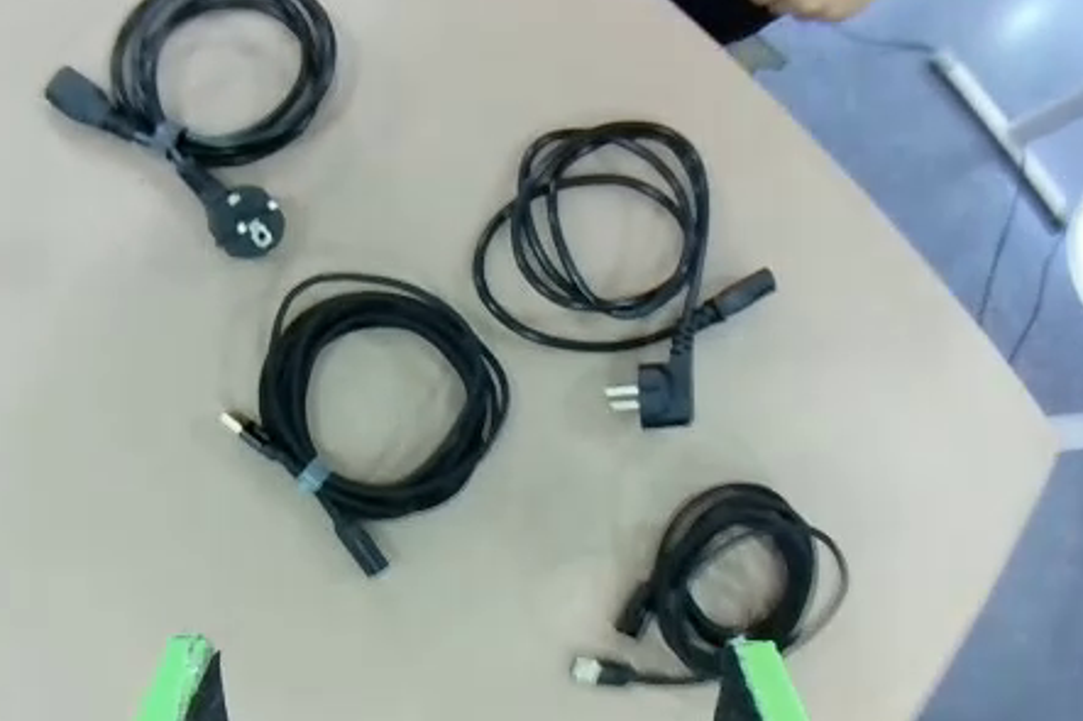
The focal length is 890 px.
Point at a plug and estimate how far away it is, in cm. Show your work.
Pixel: (661, 394)
Edge pixels: (607, 393), (692, 386)
Size in the image = sqrt((692 - 607)^2 + (393 - 386)^2) = 85 px
True size: about 4.6 cm
Distance = focal length * true size / size in the image = 890 * 4.6 / 85 = 48.2 cm
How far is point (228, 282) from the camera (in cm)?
45.7
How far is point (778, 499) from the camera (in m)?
0.48
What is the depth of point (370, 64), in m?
0.48
